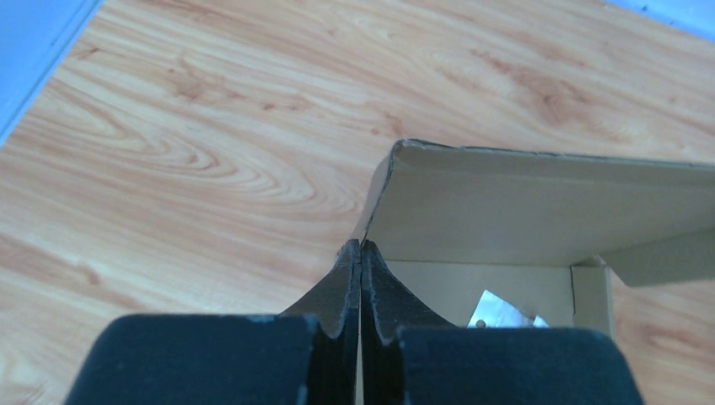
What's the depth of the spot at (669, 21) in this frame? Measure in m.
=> 0.411 metres.
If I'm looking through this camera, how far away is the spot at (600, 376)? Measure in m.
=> 0.030 metres.
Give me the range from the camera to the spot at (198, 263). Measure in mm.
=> 279 millimetres.
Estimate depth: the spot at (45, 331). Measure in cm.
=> 25.4 centimetres.
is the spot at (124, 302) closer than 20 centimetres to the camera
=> Nope.
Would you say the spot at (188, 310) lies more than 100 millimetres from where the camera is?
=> Yep.
